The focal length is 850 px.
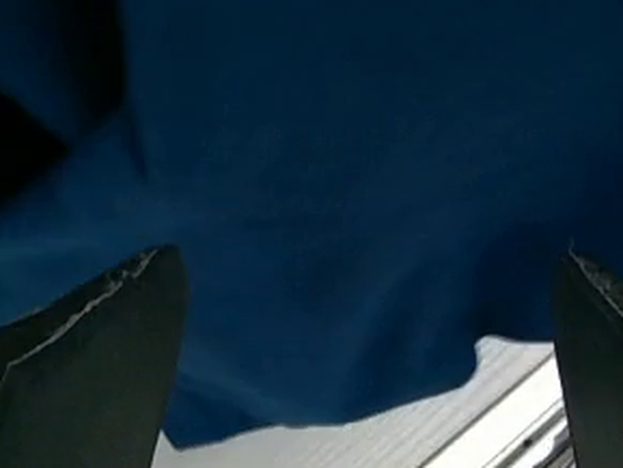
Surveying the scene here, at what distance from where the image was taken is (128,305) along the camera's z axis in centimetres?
12.4

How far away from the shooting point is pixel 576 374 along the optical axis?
125mm

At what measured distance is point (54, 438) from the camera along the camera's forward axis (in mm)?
101

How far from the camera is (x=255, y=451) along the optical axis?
0.407 m

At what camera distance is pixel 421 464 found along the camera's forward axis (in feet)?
1.382

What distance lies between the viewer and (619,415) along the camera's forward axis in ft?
0.331

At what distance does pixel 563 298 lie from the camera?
5.28 inches

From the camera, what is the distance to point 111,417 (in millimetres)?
118
